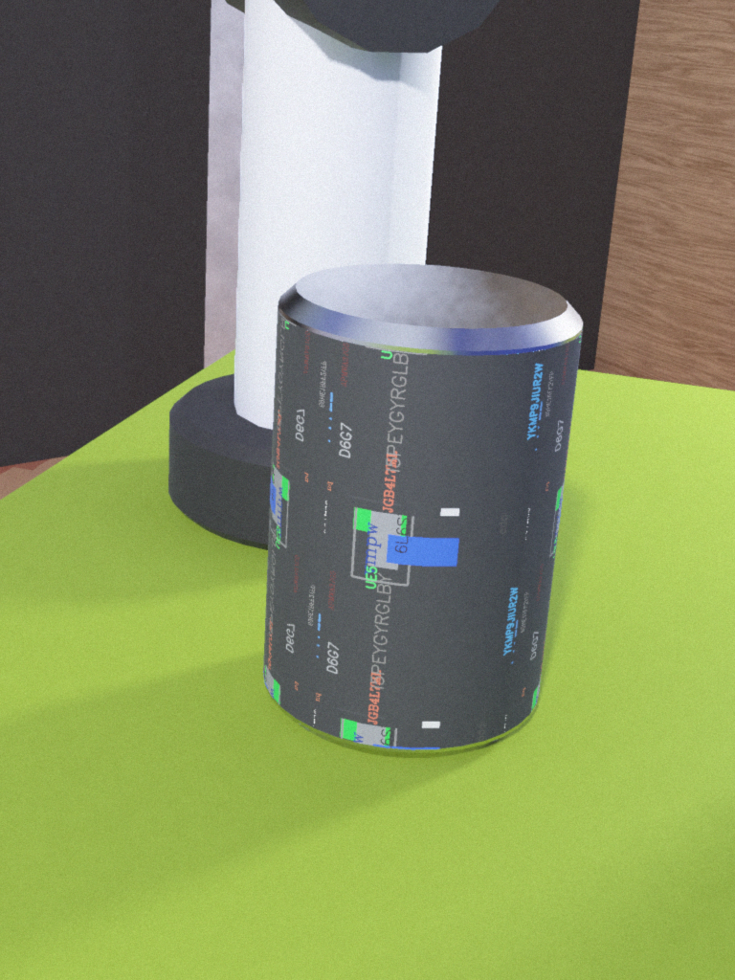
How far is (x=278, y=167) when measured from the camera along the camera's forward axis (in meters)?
0.436

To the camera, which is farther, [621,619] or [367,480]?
[621,619]

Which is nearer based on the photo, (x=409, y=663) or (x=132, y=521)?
(x=409, y=663)

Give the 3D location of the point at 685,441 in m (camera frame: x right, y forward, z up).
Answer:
(0.136, 0.593, 0.021)

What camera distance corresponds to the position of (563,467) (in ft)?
1.113

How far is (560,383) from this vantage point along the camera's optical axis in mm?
323

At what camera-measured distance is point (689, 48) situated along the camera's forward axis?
3721mm

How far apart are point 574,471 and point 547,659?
0.163 metres

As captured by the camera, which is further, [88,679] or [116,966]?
[88,679]

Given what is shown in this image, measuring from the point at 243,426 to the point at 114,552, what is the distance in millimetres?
61

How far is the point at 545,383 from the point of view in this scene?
0.318 metres

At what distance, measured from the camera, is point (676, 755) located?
35.5 cm

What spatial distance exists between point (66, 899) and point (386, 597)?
97 mm

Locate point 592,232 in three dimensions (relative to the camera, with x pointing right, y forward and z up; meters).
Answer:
(0.651, 4.014, 0.745)

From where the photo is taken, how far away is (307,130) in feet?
1.401

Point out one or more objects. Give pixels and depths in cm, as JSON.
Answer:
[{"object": "can", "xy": [415, 502], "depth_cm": 31.7}]

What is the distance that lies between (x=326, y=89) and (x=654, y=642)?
19.4cm

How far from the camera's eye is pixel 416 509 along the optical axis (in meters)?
0.317
